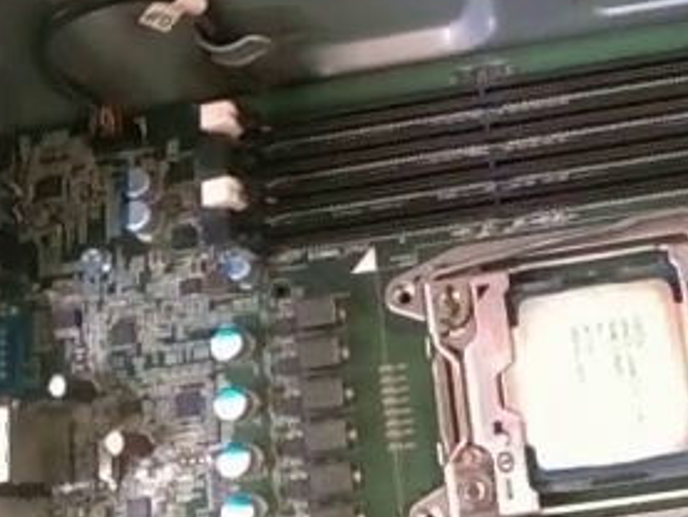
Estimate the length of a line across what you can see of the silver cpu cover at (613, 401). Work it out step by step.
Actual span ≈ 6.8 cm
Edge pixels: (591, 229), (627, 508)
Span in pixels = sqrt((627 - 591)^2 + (508 - 229)^2) = 281 px
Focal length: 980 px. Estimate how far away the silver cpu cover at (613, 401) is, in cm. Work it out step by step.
Depth = focal length * actual span / span in pixels = 980 * 6.8 / 281 = 23.7 cm
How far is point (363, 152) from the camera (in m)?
0.258
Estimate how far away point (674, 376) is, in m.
0.231
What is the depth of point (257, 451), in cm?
24.3
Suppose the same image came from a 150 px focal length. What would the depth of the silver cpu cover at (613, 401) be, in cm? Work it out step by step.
Depth = focal length * actual span / span in pixels = 150 * 6.8 / 281 = 3.6 cm
